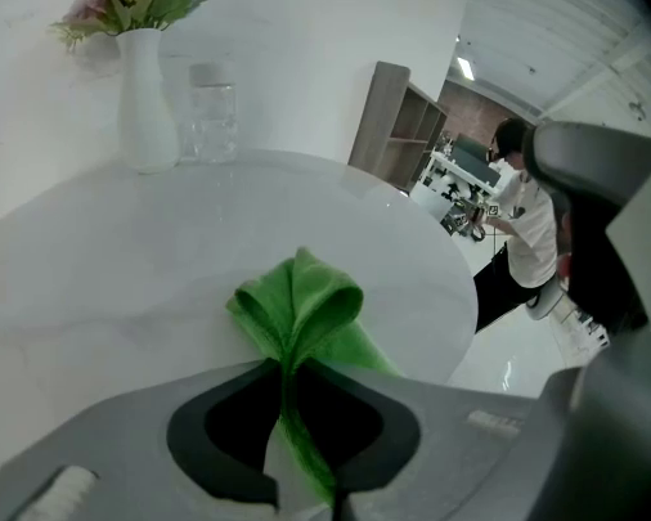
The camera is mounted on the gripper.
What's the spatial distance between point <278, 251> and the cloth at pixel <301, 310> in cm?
8.1
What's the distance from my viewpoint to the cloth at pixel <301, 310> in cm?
10.8
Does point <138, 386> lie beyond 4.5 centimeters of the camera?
Yep
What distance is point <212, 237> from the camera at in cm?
16.3
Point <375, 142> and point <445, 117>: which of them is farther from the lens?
point <445, 117>
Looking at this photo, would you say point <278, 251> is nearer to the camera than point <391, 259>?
Yep
